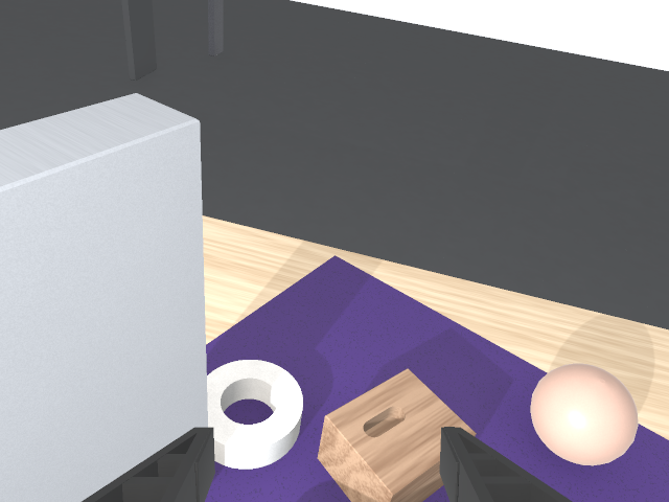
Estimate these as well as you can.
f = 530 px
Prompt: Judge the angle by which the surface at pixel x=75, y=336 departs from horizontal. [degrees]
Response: 90°.

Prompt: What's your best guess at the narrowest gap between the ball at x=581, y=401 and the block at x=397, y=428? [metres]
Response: 0.05 metres.

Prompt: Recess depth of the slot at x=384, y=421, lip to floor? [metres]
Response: 0.01 metres.

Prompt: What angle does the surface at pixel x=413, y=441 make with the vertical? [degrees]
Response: 90°.

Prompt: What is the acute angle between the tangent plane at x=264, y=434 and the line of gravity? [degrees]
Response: 90°.

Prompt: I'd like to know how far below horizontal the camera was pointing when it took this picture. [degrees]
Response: 36°.

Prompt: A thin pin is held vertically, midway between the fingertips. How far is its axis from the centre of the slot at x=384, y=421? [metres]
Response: 0.09 metres.

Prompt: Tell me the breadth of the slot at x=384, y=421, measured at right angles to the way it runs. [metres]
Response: 0.01 metres.

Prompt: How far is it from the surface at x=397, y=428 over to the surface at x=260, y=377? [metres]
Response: 0.09 metres.

